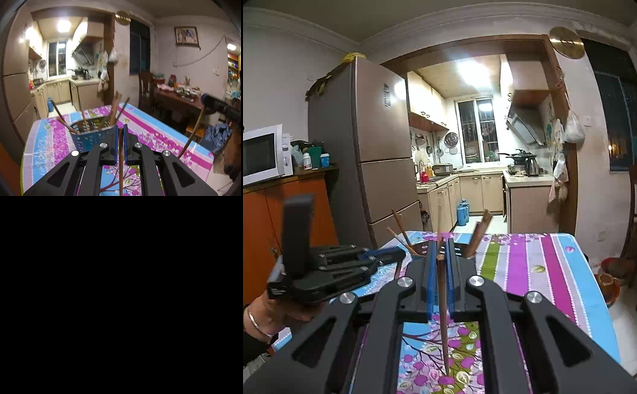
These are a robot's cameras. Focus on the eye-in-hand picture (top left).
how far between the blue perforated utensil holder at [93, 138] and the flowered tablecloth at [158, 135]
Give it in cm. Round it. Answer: About 32 cm
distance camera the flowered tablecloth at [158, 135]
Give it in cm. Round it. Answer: About 41 cm
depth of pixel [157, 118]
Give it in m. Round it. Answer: About 1.91 m
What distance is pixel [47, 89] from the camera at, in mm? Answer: About 2182 mm
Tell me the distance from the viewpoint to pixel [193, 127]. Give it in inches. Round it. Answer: About 33 in
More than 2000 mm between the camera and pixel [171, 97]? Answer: No
